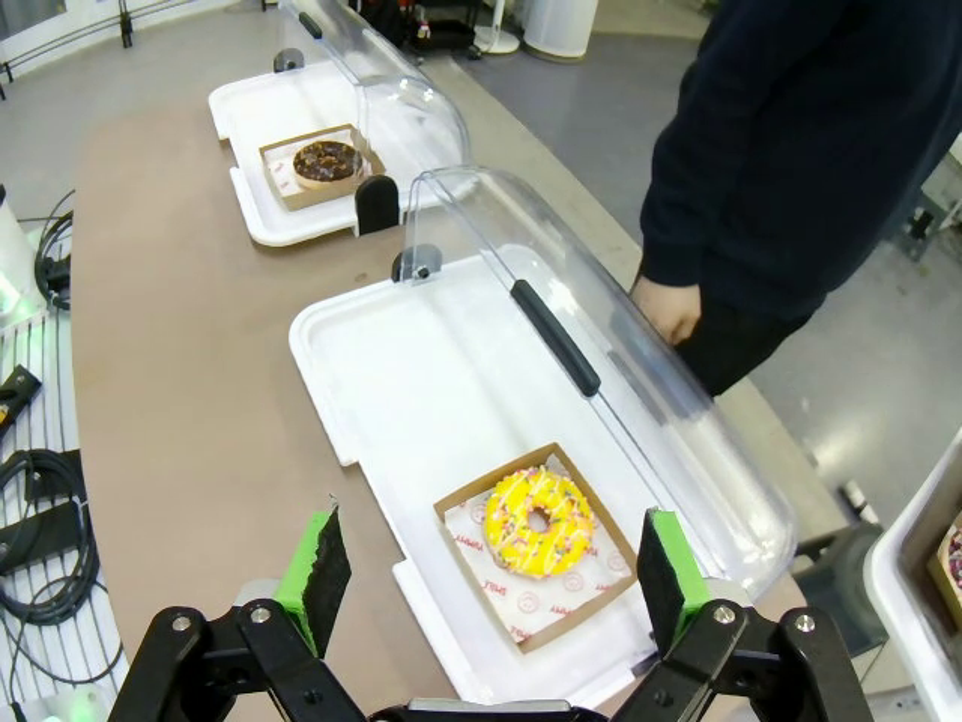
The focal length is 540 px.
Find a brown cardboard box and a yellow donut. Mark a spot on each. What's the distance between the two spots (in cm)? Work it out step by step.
Brown cardboard box: at (538, 458), depth ≈ 47.7 cm
Yellow donut: at (529, 552), depth ≈ 42.6 cm
Gap across the image ≈ 7.2 cm
Depth gap = 47.7 − 42.6 = 5.1 cm
Straight-line distance = √(gap across the image² + depth gap²) = √(7.2² + 5.1²) = 8.8 cm
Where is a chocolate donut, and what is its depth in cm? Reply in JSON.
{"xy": [325, 161], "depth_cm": 67.0}
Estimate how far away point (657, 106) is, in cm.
284.5
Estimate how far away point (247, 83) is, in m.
0.793
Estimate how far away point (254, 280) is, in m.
0.585
